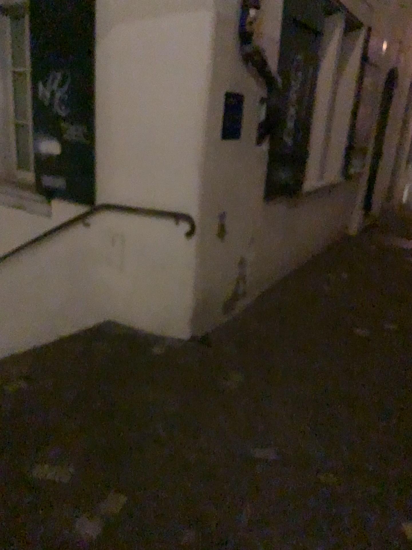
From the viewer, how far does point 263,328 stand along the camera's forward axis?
3.47 meters

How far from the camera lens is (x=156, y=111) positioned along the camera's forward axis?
9.39ft

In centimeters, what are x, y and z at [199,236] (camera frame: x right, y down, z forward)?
(-4, -21, 297)

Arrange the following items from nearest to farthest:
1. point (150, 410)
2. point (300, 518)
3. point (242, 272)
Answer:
point (300, 518), point (150, 410), point (242, 272)

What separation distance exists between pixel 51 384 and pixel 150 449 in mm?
828

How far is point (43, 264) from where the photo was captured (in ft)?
12.6

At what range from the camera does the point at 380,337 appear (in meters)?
3.53

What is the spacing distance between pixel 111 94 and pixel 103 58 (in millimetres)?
233

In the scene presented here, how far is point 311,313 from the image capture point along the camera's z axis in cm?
384

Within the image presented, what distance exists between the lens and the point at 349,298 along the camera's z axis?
4301 mm

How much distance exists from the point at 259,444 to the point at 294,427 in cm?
25

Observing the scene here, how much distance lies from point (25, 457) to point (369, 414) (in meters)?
1.74

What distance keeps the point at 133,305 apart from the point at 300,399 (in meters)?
1.37

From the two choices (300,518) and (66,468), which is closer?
(300,518)

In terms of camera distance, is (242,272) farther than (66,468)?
Yes

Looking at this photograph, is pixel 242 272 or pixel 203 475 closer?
pixel 203 475

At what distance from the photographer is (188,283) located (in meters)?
3.03

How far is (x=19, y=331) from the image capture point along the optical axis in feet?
13.8

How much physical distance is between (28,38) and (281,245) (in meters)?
2.64

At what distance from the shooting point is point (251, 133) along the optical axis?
321 centimetres

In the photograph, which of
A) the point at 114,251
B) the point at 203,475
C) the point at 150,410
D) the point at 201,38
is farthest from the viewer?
the point at 114,251

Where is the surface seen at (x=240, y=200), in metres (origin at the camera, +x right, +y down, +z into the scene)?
(0.25, -0.49, 3.30)

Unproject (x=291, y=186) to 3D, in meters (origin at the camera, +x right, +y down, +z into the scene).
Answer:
(0.74, -0.70, 3.97)
